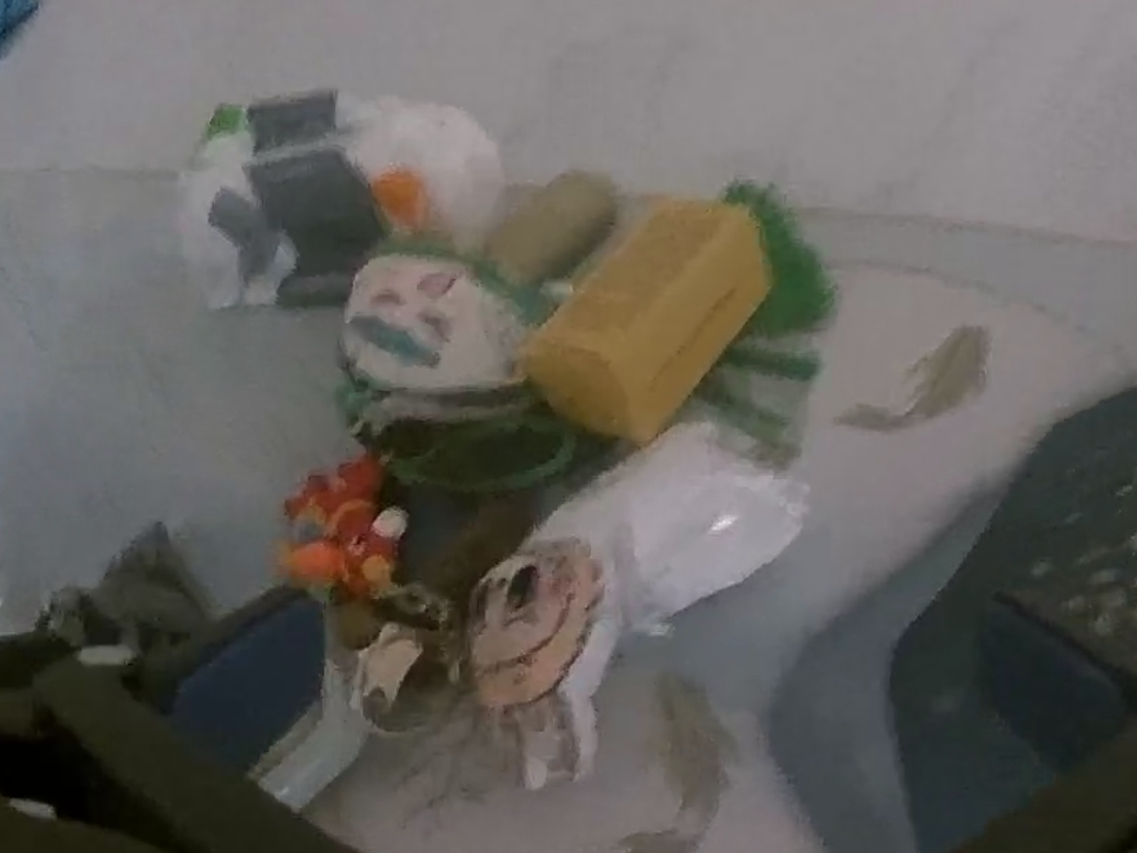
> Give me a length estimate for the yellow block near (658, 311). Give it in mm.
78
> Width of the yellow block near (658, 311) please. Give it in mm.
42
